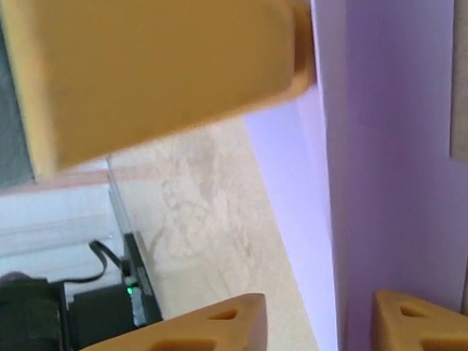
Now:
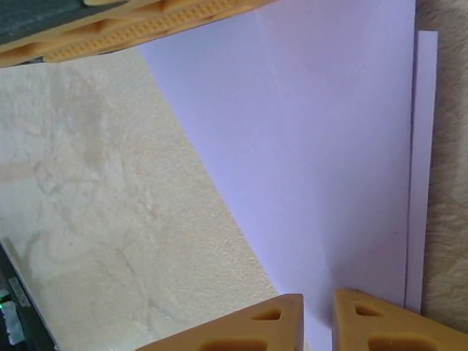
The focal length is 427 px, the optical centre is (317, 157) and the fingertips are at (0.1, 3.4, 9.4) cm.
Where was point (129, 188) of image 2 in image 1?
[231, 224]
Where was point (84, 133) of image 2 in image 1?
[201, 168]
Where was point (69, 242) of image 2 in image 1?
[184, 253]
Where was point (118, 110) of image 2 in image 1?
[226, 158]
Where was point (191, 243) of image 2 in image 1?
[275, 284]
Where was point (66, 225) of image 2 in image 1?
[182, 238]
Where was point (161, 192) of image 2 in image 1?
[255, 236]
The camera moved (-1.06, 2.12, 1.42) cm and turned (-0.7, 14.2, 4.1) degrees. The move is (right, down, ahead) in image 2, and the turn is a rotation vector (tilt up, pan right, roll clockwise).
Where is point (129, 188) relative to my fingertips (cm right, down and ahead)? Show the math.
In image 1: (231, 224)
Lens distortion: small
Corrected for the turn = (231, 224) rotated by (0.7, -14.2, -4.1) degrees = (118, 235)
Disparity in y = 235 - 188 = 47 px
Pixels from centre = 235 - 157 = 78 px
Depth = (focal length * move down - pixels from centre * move ahead) / disparity = (427 * 2.12 - 78 * 1.42) / 47 = (905.24 - 110.76) / 47 = 794.48 / 47 = 16.9 cm
Right of the camera = (x - centre x) * depth / focal length = (129 - 317) * 16.9 / 427 = -7.4 cm
Down from the camera = (y - centre y) * depth / focal length = (188 - 157) * 16.9 / 427 = 1.2 cm
Offset = (right, down, depth) - fingertips = (-7.4, 1.2, 16.9) - (0.1, 3.4, 9.4) = (-7.5, -2.2, 7.5) cm
Between the fingers? no
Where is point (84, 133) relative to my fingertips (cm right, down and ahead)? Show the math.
In image 1: (201, 168)
Lens distortion: small
Corrected for the turn = (201, 168) rotated by (0.7, -14.2, -4.1) degrees = (78, 177)
Disparity in y = 177 - 133 = 44 px
Pixels from centre = 177 - 157 = 20 px
Depth = (focal length * move down - pixels from centre * move ahead) / disparity = (427 * 2.12 - 20 * 1.42) / 44 = (905.24 - 28.4) / 44 = 876.84 / 44 = 19.9 cm
Right of the camera = (x - centre x) * depth / focal length = (84 - 317) * 19.9 / 427 = -10.9 cm
Down from the camera = (y - centre y) * depth / focal length = (133 - 157) * 19.9 / 427 = -1.1 cm
Offset = (right, down, depth) - fingertips = (-10.9, -1.1, 19.9) - (0.1, 3.4, 9.4) = (-11.0, -4.5, 10.5) cm
Between the fingers? no
